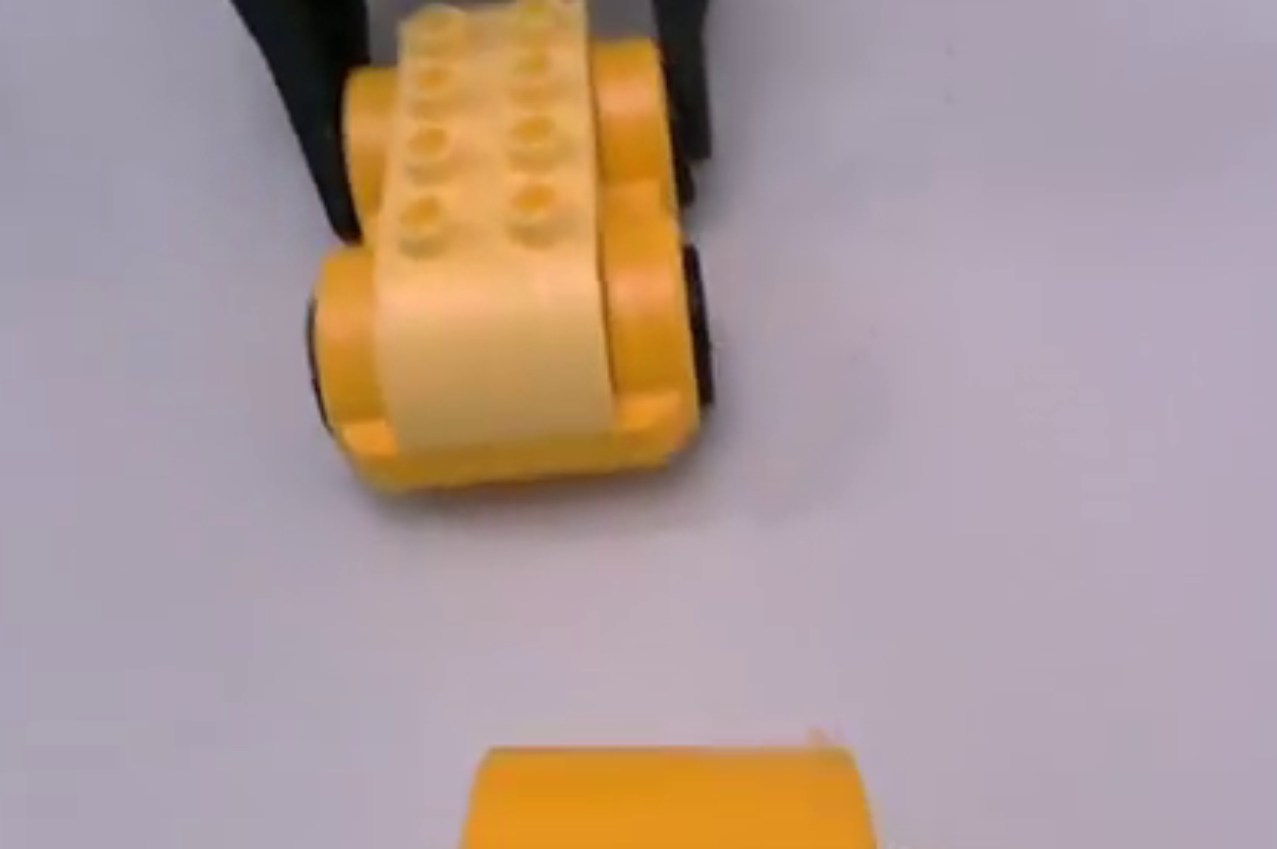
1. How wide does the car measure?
approx. 0.055m
